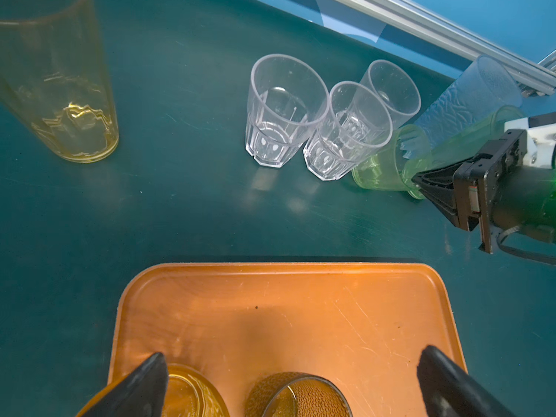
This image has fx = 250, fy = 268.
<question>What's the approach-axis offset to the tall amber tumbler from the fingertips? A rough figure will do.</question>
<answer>Around 0.09 m to go.</answer>
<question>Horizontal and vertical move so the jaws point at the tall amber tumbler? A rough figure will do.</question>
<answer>Shift 0.13 m to the left and 0.11 m up.</answer>
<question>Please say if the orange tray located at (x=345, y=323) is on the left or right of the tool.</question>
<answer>Right, that's it.</answer>
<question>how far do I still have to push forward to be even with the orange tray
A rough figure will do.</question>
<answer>Estimated 0.14 m.</answer>
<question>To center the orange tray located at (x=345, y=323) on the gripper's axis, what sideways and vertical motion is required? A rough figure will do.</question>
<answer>To line the gripper up with the orange tray located at (x=345, y=323) in its own frame, it should move 0.06 m to the right and 0.14 m down.</answer>
